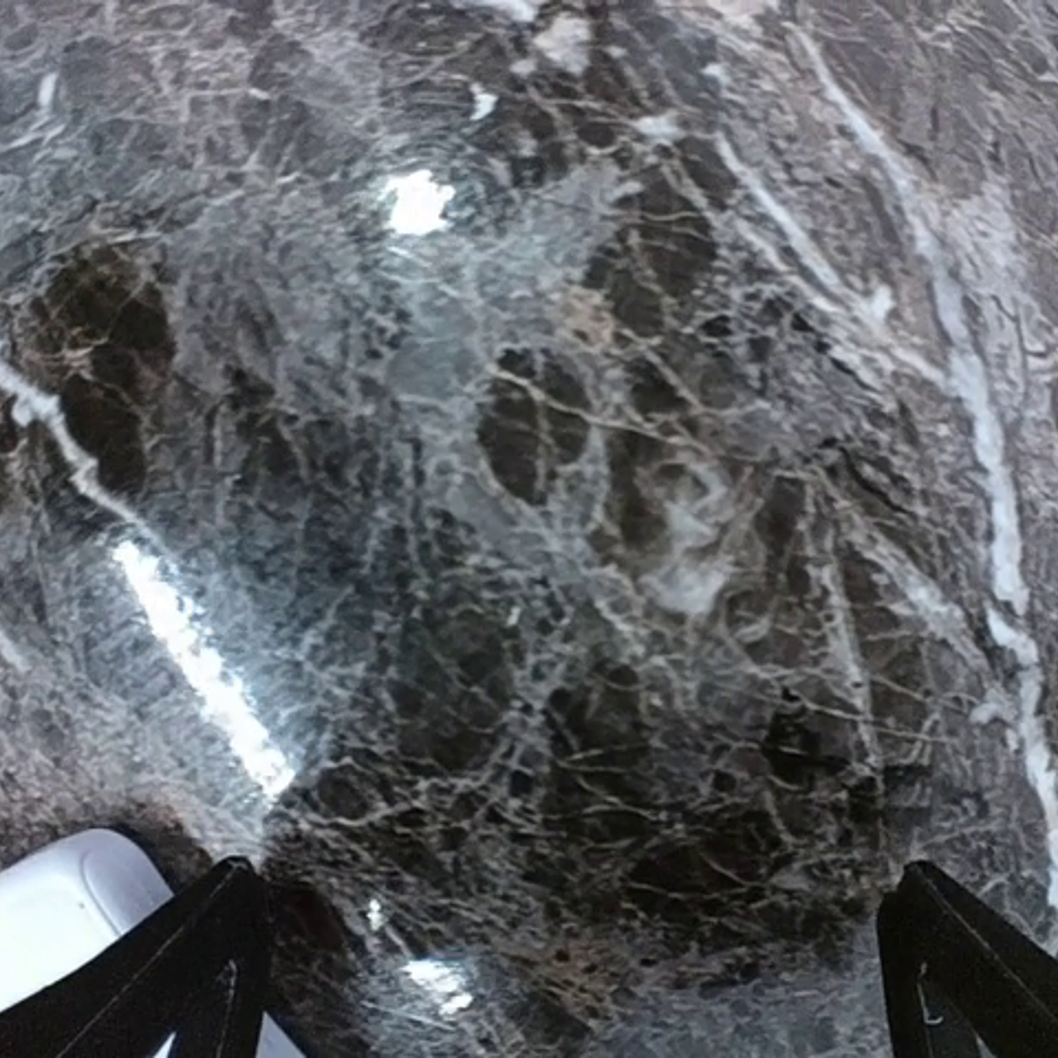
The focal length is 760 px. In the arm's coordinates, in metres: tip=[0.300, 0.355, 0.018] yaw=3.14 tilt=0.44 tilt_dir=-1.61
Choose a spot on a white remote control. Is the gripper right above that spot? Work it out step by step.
White remote control: at (51, 913)
Spot straight below the gripper: (578, 898)
Gap right in the picture ≈ -0.078 m
Gap up in the picture ≈ -0.004 m
Picture right, in the arm's axes = (cos(yaw), sin(yaw)) = (cos(3.14), sin(3.14)) = (-1.000, 0.002)
Picture up, in the arm's axes = (-sin(yaw), cos(yaw)) = (-0.002, -1.000)
Move = gap right × picture right + gap up × picture up = -0.078 × (-1.000, 0.002) + (-0.004) × (-0.002, -1.000) = (0.078, 0.004) m
Goal = tip + move = (0.300, 0.355) + (0.078, 0.004) = (0.378, 0.359) m
Distance to move = √(0.078² + 0.004²) = 0.078 m
Lined up (within 0.02 m)? 0.078 ≥ 0.02, so no
